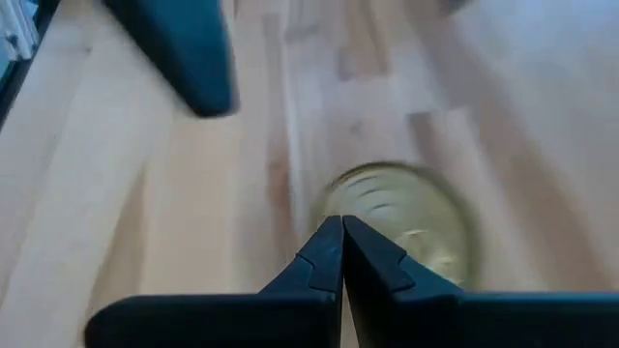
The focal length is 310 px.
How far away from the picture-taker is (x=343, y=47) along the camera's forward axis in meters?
0.26

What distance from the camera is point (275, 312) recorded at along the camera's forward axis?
3.5 cm

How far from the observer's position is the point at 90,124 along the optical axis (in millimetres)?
241

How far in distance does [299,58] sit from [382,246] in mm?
217

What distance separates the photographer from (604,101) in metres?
0.22

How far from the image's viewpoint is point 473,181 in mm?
200

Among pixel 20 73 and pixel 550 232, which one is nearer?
pixel 550 232

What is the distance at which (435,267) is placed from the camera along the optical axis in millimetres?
176

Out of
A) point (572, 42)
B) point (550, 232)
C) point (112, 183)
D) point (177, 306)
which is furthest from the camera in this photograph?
point (572, 42)

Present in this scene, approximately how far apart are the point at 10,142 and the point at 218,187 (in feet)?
0.57

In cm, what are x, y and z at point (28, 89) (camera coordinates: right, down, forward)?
(-24.3, -7.2, 26.3)

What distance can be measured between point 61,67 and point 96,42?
0.123ft

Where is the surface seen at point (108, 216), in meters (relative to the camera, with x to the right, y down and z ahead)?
(-0.135, 0.027, 0.203)

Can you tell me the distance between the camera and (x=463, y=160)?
0.21m

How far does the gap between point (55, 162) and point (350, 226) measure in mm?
239

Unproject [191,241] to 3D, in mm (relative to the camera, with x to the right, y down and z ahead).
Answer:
(-76, 41, 191)

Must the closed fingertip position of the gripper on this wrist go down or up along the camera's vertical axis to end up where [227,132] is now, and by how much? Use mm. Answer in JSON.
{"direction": "up", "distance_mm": 49}

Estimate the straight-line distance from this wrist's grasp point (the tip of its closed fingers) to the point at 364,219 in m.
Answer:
0.09

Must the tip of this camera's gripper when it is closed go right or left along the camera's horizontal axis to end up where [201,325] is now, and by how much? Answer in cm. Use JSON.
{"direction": "left", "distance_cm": 2.4}

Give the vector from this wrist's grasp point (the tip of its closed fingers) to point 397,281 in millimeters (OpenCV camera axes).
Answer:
(6, 3, -47)

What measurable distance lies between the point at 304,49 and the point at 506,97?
162mm

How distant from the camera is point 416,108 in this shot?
0.23m

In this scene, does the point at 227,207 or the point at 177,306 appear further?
the point at 227,207

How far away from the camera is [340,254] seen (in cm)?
7.7

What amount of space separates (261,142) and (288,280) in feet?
0.56

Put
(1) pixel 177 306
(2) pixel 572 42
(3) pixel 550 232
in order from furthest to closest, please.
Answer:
1. (2) pixel 572 42
2. (3) pixel 550 232
3. (1) pixel 177 306
